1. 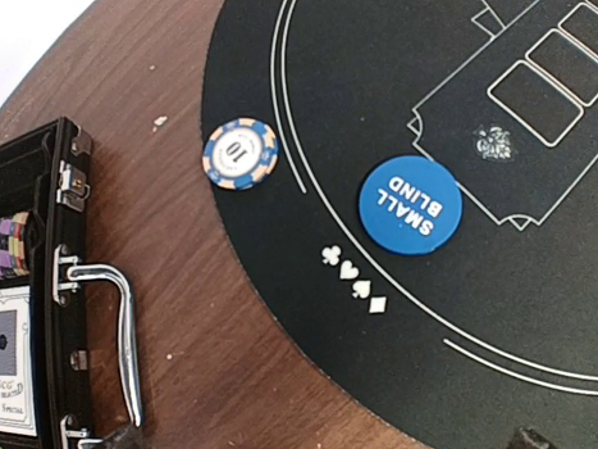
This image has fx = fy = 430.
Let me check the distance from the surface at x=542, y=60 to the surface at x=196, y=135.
20.3 centimeters
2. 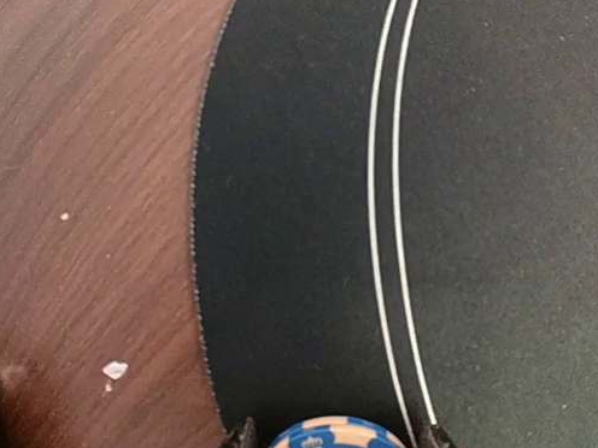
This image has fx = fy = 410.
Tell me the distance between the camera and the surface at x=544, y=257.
9.4 centimeters from the camera.
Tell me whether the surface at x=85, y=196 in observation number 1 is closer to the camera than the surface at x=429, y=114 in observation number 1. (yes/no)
No.
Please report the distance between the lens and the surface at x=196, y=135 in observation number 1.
It's about 24.7 centimeters away.
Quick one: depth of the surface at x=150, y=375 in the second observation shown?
Roughly 10.3 centimeters.
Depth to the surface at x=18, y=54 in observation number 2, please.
Depth: 12.1 centimeters.
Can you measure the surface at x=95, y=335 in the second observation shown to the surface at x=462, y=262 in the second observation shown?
The distance is about 10.3 centimeters.
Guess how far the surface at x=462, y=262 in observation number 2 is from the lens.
Roughly 9.6 centimeters from the viewpoint.
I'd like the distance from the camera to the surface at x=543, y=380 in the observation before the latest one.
It's about 16.3 centimeters away.
